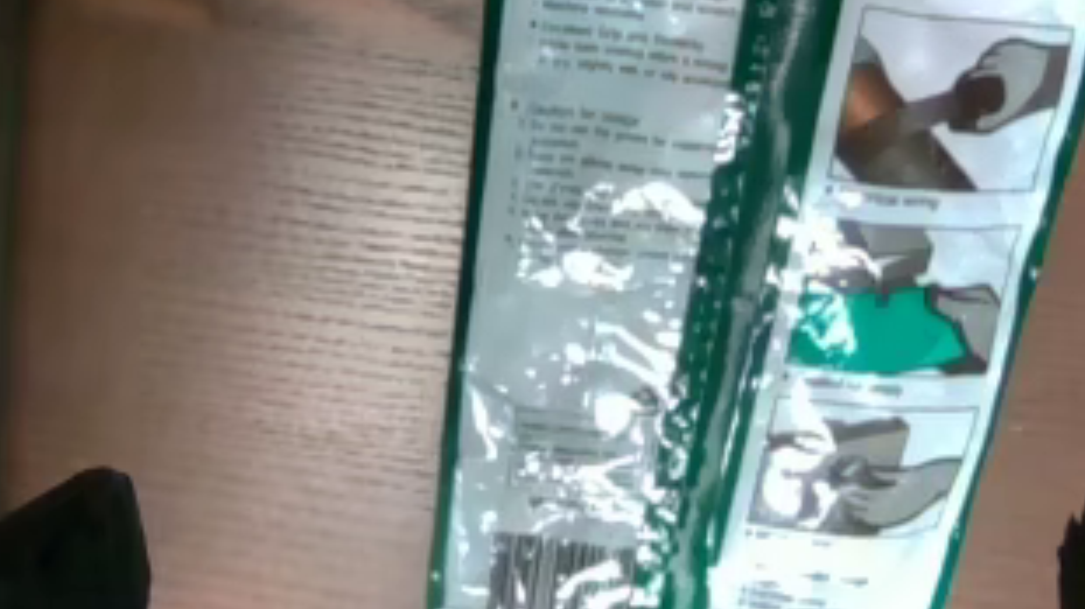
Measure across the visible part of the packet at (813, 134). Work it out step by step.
Physical span ≈ 13.4 cm
Edges: (482, 96), (1070, 165)
Span in pixels = √((1070 - 482)² + (165 - 96)²) = 592 px
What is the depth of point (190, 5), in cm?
25.1
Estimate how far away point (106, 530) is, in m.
0.093
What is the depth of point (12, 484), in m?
0.298
